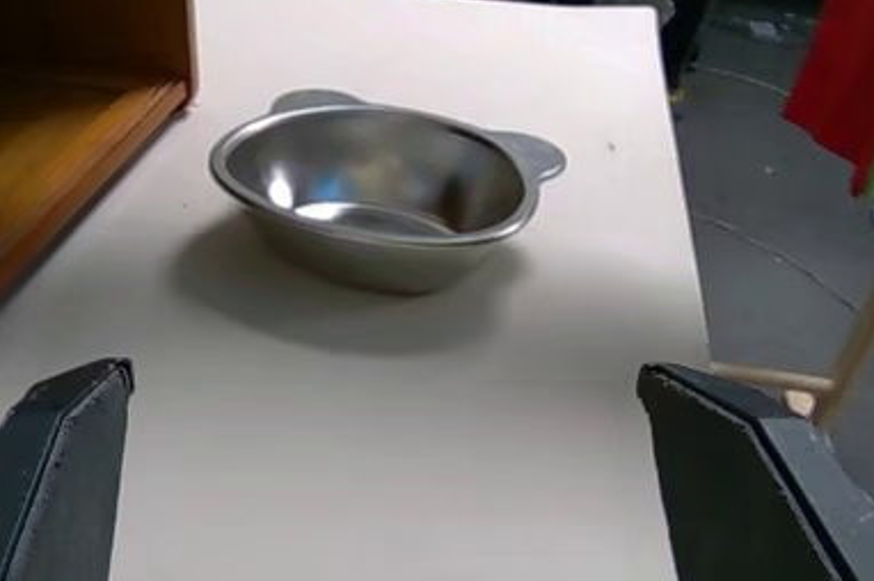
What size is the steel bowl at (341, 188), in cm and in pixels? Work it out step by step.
Real size ≈ 13.8 cm
Edges: (210, 159), (520, 228)
Size in pixels = √((520 − 210)² + (228 − 159)²) = 318 px
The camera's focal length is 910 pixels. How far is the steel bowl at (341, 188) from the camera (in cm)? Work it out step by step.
Distance = focal length × real size ÷ size in pixels = 910 × 13.8 ÷ 318 = 39.5 cm
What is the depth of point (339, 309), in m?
0.369
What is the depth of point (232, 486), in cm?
28.7
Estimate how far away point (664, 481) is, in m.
0.106
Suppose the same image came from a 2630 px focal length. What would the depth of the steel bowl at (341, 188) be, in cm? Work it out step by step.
Distance = focal length × real size ÷ size in pixels = 2630 × 13.8 ÷ 318 = 114.1 cm
